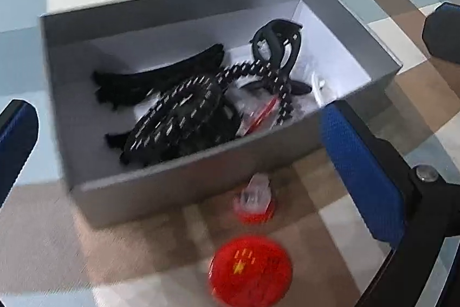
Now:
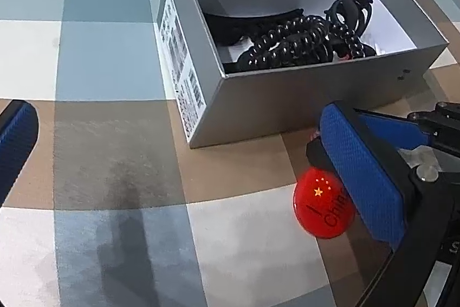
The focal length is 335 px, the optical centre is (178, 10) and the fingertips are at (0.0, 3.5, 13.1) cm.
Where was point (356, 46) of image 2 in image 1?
[281, 89]
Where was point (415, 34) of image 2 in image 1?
[361, 55]
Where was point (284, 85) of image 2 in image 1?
[165, 178]
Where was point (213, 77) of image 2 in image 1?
[76, 186]
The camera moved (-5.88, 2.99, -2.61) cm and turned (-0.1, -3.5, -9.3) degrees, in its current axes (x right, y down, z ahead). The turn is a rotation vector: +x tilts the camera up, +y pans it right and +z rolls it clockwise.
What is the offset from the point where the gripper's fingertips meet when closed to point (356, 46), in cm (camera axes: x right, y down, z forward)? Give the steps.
Match in image 1: (281, 89)
Lens distortion: too large to triangulate
Depth ≈ 20.4 cm
Right of the camera ≈ 12.1 cm
Down from the camera ≈ 2.5 cm
Offset = (right, down, depth) - fingertips = (12.1, 2.5, 20.4) - (0.0, 3.5, 13.1) = (12.1, -1.0, 7.3) cm
Between the fingers? no
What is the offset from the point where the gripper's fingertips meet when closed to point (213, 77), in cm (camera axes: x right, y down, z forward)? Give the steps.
Match in image 1: (76, 186)
Lens distortion: too large to triangulate
Depth ≈ 13.4 cm
Right of the camera = (x - centre x) × depth / focal length = (213 - 178) × 13.4 / 335 = 1.4 cm
Down from the camera = (y - centre y) × depth / focal length = (77 - 10) × 13.4 / 335 = 2.7 cm
Offset = (right, down, depth) - fingertips = (1.4, 2.7, 13.4) - (0.0, 3.5, 13.1) = (1.4, -0.8, 0.3) cm
Between the fingers? maybe
